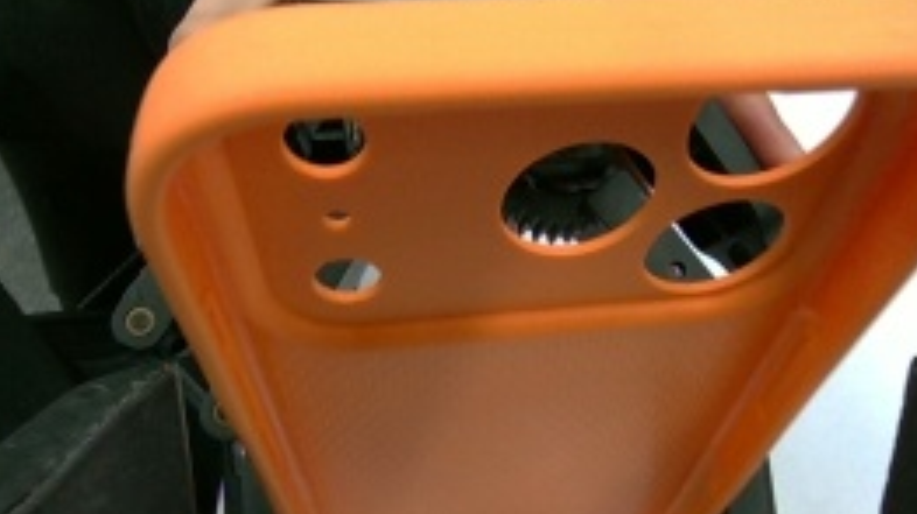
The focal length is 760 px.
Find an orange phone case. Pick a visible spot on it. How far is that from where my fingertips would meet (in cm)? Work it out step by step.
Where the fingertips would meet: pixel (531, 386), depth ≈ 11.2 cm
Orange phone case: pixel (512, 414), depth ≈ 10.5 cm
Forward = object depth - fingertip depth = 10.5 - 11.2 = -0.7 cm
Right of the fingertips ≈ -0.3 cm
Down from the fingertips ≈ 0.4 cm
Distance = sqrt(forward^2 + right^2 + down^2) = sqrt((-0.7)^2 + (-0.3)^2 + 0.4^2) = 0.9 cm
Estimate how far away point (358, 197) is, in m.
0.060
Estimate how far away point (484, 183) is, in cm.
6.0
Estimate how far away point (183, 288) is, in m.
0.070
